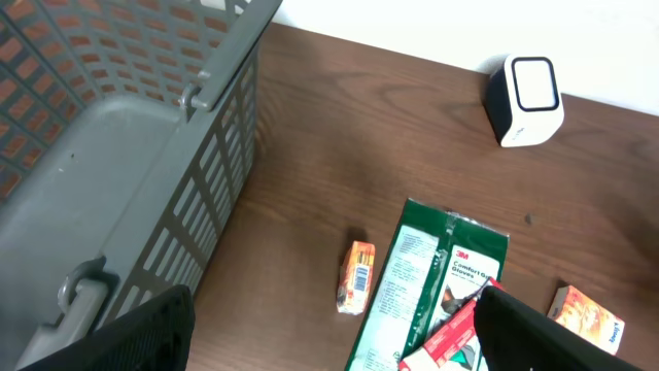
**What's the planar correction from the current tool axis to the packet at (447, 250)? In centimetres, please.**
right by 14.7 centimetres; down by 18.9 centimetres

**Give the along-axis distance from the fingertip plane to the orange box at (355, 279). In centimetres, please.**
about 21.1 centimetres

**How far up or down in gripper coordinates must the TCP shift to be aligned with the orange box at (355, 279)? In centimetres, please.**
down by 17.9 centimetres

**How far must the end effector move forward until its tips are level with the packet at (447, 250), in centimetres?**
about 27.4 centimetres

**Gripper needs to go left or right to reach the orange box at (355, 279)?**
right

